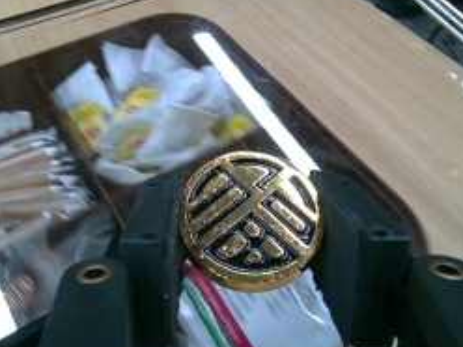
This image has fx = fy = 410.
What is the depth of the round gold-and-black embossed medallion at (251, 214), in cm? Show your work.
Physical size ≈ 3.2 cm
Edges: (251, 152), (251, 290)
Apparent size = 290 - 152 = 138 px
Distance = focal length · physical size / apparent size = 410 · 3.2 / 138 = 9.5 cm
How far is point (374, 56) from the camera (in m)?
0.38
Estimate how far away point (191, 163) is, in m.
0.23
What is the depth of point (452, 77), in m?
0.36
